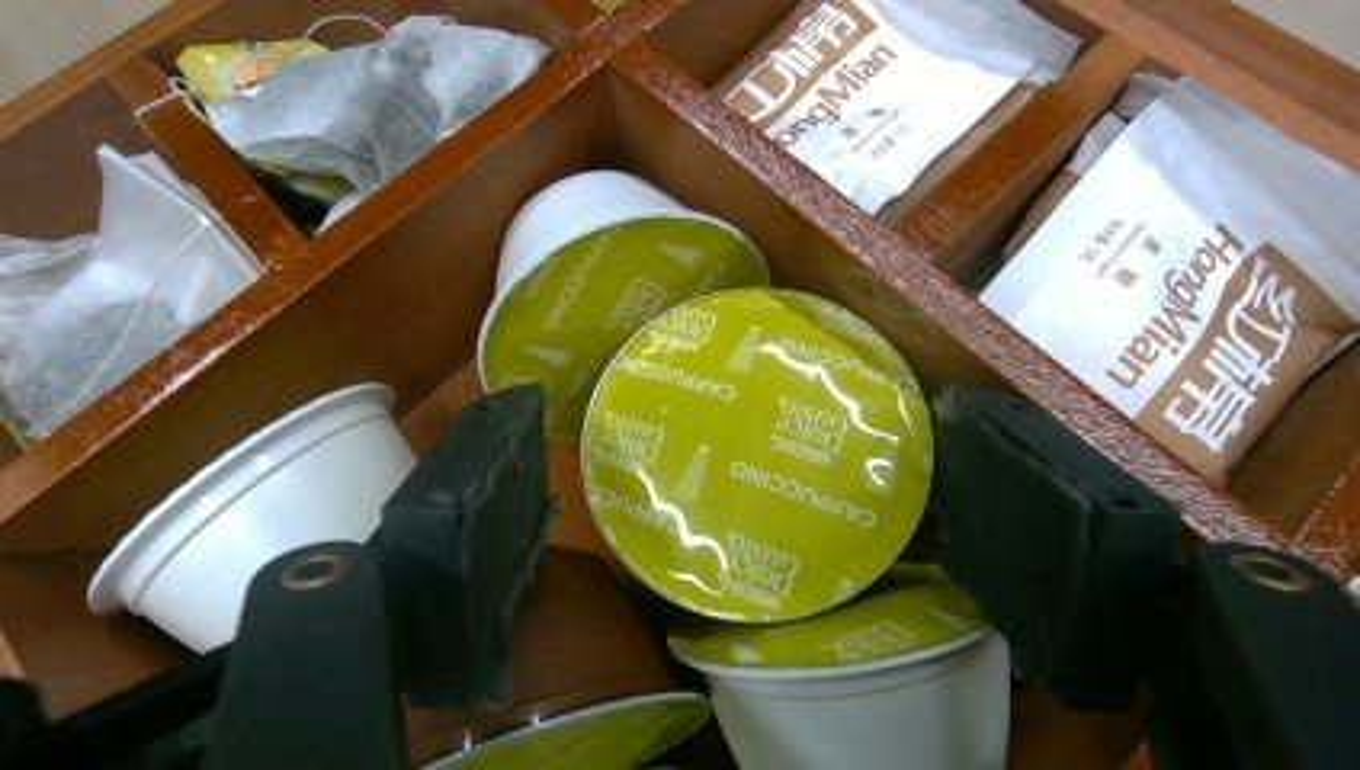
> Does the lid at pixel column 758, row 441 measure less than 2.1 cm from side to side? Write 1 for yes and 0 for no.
0
